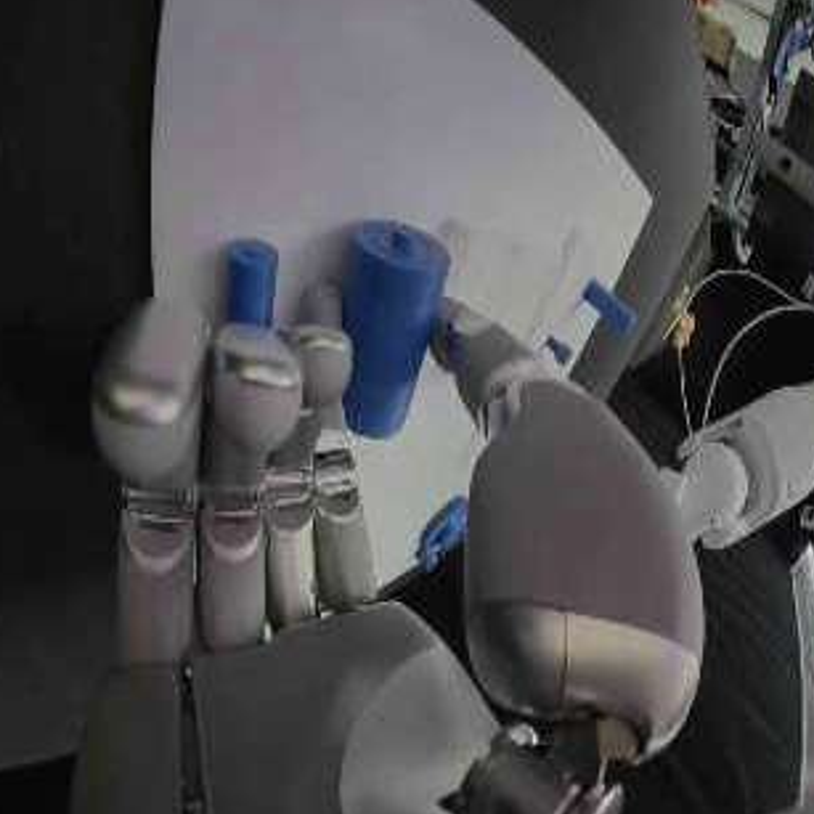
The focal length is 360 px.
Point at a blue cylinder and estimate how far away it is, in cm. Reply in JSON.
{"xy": [396, 277], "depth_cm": 9.9}
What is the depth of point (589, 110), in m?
0.144
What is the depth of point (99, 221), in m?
0.074
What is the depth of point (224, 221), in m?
0.090
